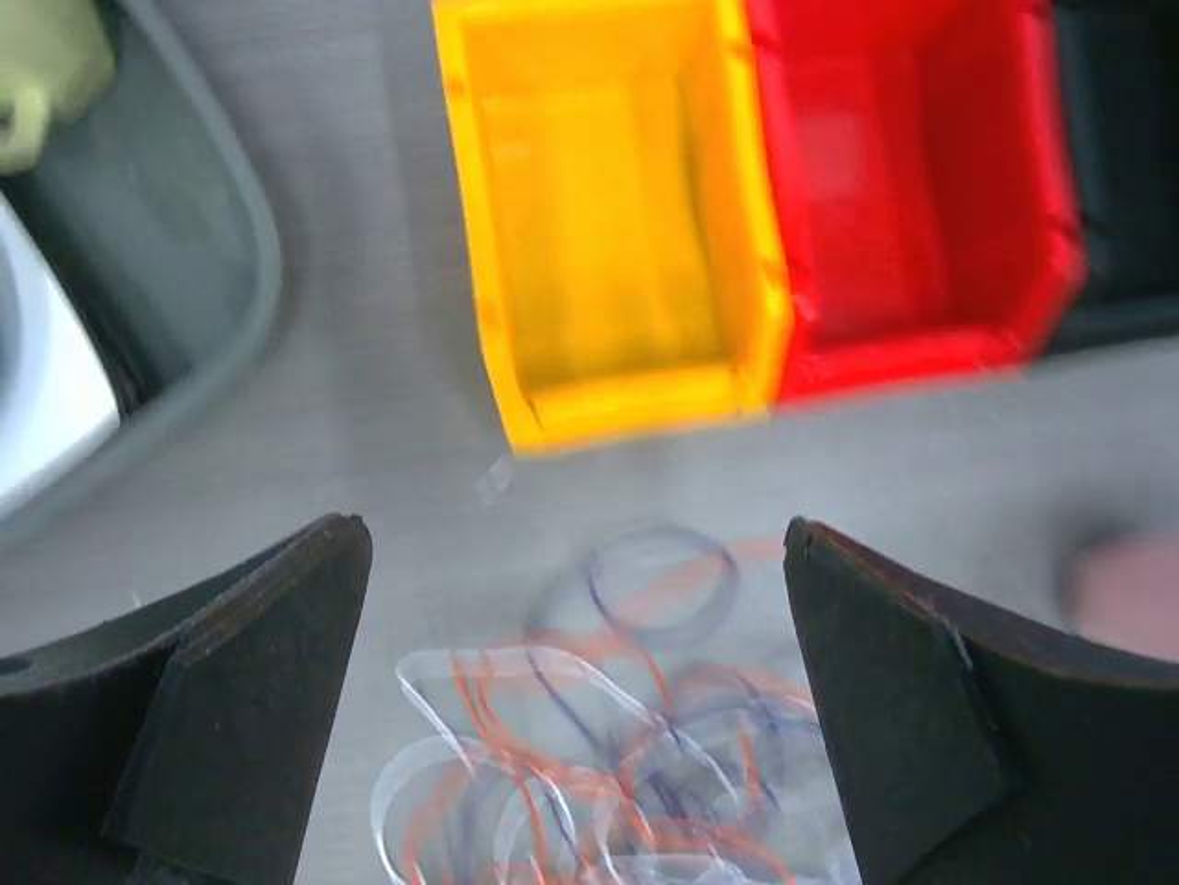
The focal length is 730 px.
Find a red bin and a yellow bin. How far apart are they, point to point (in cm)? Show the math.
Red bin: pixel (931, 231), depth ≈ 36.1 cm
Yellow bin: pixel (629, 268), depth ≈ 35.4 cm
Offset in the image plane ≈ 15.4 cm
Depth offset = 36.1 - 35.4 = 0.7 cm
Distance = sqrt(offset in the image plane^2 + depth offset^2) = sqrt(15.4^2 + 0.7^2) = 15.4 cm
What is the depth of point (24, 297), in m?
0.307
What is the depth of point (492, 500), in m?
0.358
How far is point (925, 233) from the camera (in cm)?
36.1
